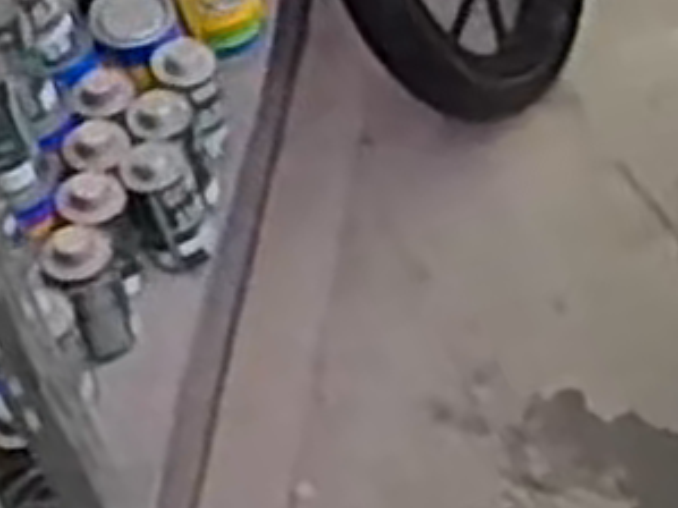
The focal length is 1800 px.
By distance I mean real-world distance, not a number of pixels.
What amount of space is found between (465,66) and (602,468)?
437 mm

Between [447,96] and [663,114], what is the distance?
303 mm

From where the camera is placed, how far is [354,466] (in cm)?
183.3

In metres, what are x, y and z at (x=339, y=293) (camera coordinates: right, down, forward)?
(0.001, 0.043, 1.935)

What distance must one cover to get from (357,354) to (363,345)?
0.01 meters

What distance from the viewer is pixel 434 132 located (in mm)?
2031

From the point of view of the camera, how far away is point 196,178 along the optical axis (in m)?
1.47

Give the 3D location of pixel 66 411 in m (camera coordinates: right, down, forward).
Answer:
(-0.177, 0.103, 1.198)

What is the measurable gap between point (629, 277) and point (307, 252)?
35.1cm

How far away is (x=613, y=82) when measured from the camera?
2040mm

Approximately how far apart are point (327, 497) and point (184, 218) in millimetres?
463

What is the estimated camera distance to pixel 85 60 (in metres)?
1.50

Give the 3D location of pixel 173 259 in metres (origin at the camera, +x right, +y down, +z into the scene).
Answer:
(-0.133, 0.005, 1.468)

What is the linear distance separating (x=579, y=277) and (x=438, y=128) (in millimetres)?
239

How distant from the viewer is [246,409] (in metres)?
1.86

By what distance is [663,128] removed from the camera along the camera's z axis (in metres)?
2.01

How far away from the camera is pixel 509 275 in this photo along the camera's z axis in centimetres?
195.0

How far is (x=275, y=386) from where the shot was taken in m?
1.87
